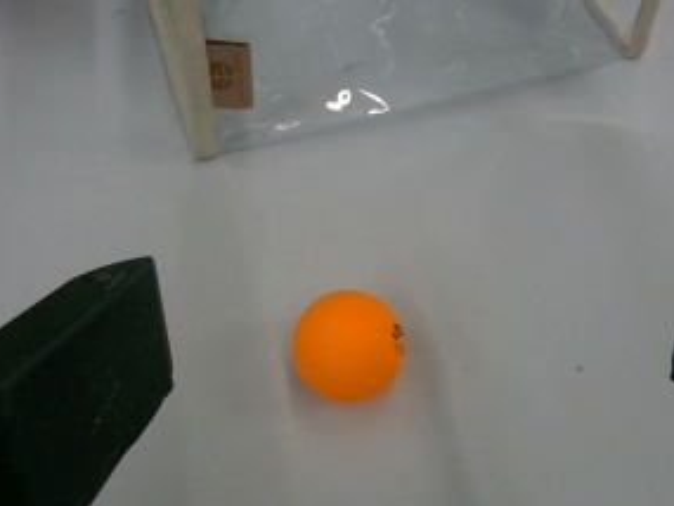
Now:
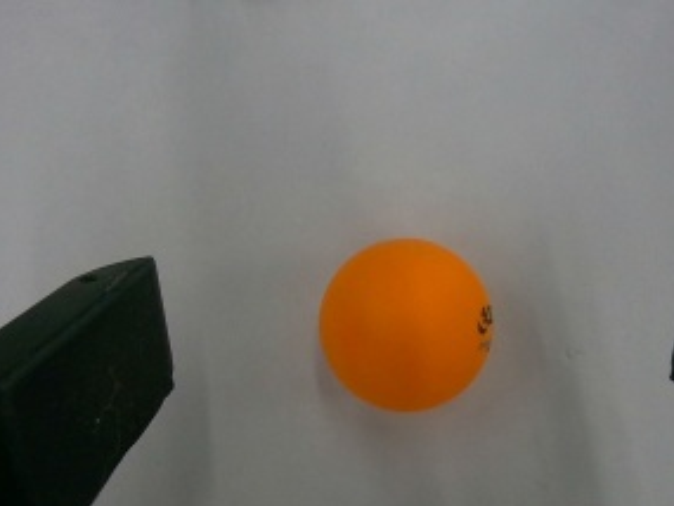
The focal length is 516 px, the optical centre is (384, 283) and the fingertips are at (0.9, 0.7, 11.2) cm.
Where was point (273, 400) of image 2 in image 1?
[255, 419]
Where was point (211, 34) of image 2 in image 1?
[206, 183]
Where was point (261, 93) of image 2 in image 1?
[240, 218]
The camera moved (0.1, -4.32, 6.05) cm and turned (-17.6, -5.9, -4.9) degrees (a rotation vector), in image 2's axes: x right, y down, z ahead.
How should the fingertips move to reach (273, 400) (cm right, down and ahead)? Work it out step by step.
Same point in image 1: (255, 419)
Lens distortion: small
Corrected for the turn = (255, 419) rotated by (17.6, 5.9, 4.9) degrees = (309, 248)
Parallax in y = 248 - 400 = -152 px
Pixels from centre = 248 - 283 = -35 px
Depth = (focal length · move down - pixels from centre · move ahead) / parallax = (516 · (-4.32) - (-35) · 6.05) / (-152) = (-2229.12 - (-211.75)) / (-152) = -2017.37 / (-152) = 13.3 cm
Right of the camera = (x - centre x) · depth / focal length = (273 - 384) · 13.3 / 516 = -2.9 cm
Down from the camera = (y - centre y) · depth / focal length = (400 - 283) · 13.3 / 516 = 3.0 cm
Offset = (right, down, depth) - fingertips = (-2.9, 3.0, 13.3) - (0.9, 0.7, 11.2) = (-3.8, 2.3, 2.1) cm
If I closed now, would that point be between the fingertips? no
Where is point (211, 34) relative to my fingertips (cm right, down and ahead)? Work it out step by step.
Same point in image 1: (206, 183)
Lens distortion: small
Corrected for the turn = (206, 183) rotated by (17.6, 5.9, 4.9) degrees = (264, -6)
Parallax in x = 264 - 211 = 53 px
Pixels from centre = 264 - 384 = -120 px
Depth = (focal length · move right - pixels from centre · move ahead) / parallax = (516 · 0.1 - (-120) · 6.05) / 53 = (51.6 - (-726)) / 53 = 777.6 / 53 = 14.7 cm
Right of the camera = (x - centre x) · depth / focal length = (211 - 384) · 14.7 / 516 = -4.9 cm
Down from the camera = (y - centre y) · depth / focal length = (34 - 283) · 14.7 / 516 = -7.1 cm
Offset = (right, down, depth) - fingertips = (-4.9, -7.1, 14.7) - (0.9, 0.7, 11.2) = (-5.8, -7.8, 3.5) cm
If I closed now, would that point be between the fingertips? no
